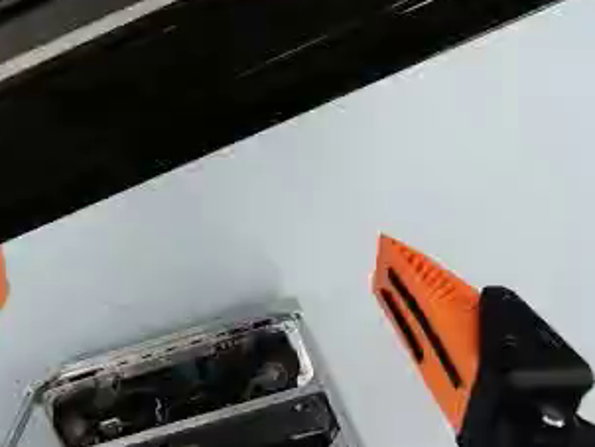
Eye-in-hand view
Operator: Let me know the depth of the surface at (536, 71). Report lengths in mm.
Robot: 1013 mm
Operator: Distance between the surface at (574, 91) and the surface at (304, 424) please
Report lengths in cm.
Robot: 83 cm
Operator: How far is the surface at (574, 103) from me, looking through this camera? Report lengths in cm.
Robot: 105 cm
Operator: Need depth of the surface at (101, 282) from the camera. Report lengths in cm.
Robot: 93 cm
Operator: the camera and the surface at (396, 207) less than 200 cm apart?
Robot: yes
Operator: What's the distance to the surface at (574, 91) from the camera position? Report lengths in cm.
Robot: 104 cm
